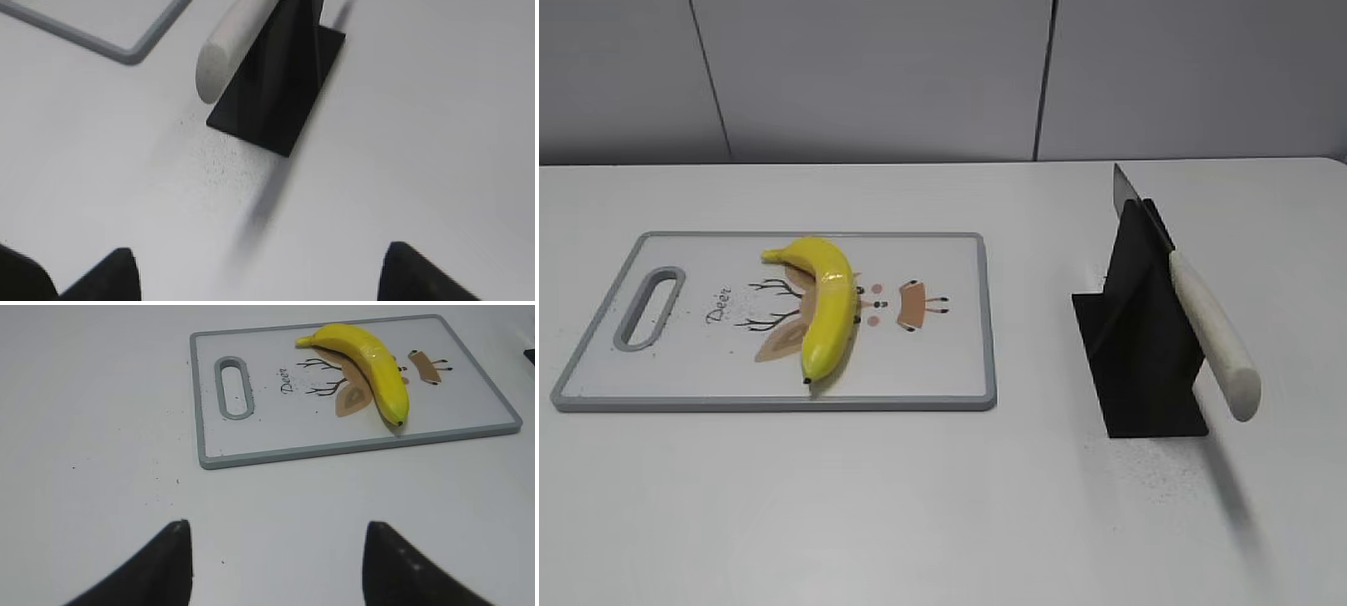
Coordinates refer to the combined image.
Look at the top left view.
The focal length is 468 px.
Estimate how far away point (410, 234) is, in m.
0.372
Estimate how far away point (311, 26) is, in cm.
37.8
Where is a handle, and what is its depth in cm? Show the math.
Pixel: (239, 38)
Edges: (220, 19), (254, 40)
Size in the image = sqrt((254 - 220)^2 + (40 - 19)^2) = 40 px
Physical size: about 2.3 cm
Distance = focal length * physical size / size in the image = 468 * 2.3 / 40 = 26.9 cm
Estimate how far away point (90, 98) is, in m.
0.414
